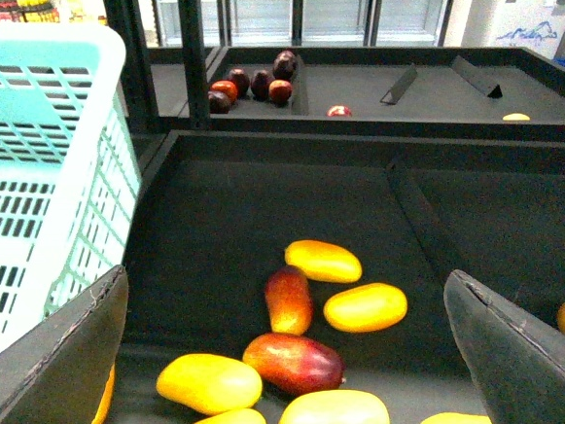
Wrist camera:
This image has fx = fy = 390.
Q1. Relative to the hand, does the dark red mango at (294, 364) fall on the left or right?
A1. right

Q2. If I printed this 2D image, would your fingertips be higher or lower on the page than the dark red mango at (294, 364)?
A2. higher

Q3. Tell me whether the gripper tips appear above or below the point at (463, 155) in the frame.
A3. below

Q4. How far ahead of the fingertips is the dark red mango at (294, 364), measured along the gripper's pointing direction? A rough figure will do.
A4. 22 cm

